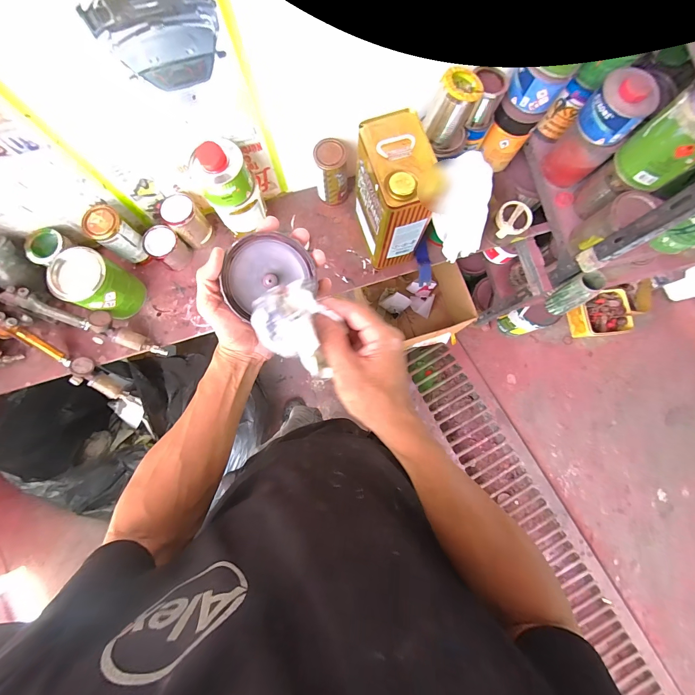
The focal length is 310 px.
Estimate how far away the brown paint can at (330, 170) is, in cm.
69.8
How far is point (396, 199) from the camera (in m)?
0.56
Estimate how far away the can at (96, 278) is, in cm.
64.9
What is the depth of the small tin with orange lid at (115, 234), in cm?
67.1
